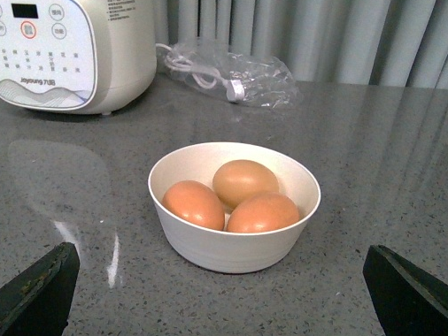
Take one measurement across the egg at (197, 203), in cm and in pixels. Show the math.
True size ≈ 4.4 cm
Edge pixels: (168, 189), (224, 217)
Apparent size = sqrt((224 - 168)^2 + (217 - 189)^2) = 63 px
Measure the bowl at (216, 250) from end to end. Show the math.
True size ≈ 10.5 cm
Edge pixels: (156, 207), (316, 207)
Apparent size = 316 - 156 = 160 px
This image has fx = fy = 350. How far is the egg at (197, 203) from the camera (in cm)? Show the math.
Depth = focal length * true size / apparent size = 350 * 4.4 / 63 = 24.4 cm
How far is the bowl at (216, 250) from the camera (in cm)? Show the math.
Depth = focal length * true size / apparent size = 350 * 10.5 / 160 = 23.0 cm
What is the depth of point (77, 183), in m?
0.330
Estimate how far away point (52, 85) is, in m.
0.414
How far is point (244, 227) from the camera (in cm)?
22.4
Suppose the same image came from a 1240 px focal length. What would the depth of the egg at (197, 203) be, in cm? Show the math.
Depth = focal length * true size / apparent size = 1240 * 4.4 / 63 = 86.6 cm
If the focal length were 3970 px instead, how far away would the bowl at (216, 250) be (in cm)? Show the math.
Depth = focal length * true size / apparent size = 3970 * 10.5 / 160 = 260.5 cm
